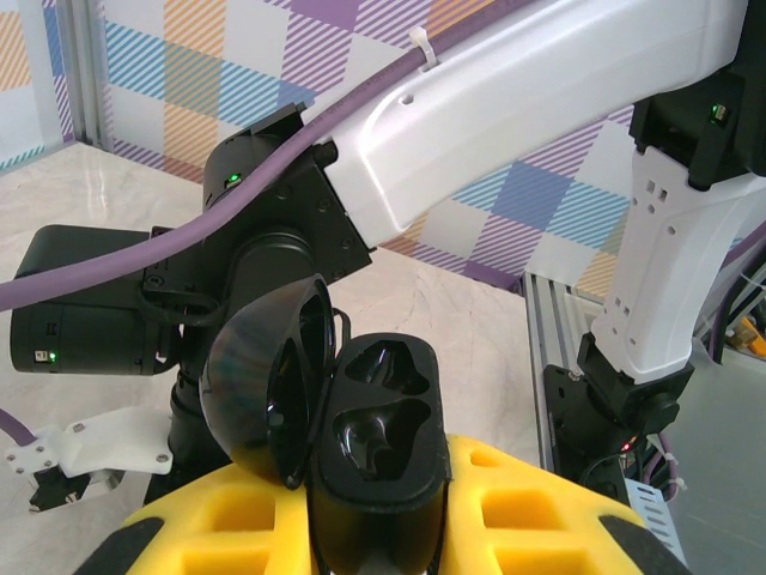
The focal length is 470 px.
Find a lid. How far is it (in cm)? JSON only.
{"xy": [269, 359], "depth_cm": 7.3}
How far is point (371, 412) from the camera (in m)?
0.08
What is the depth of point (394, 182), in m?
0.20
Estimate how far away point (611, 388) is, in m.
0.41
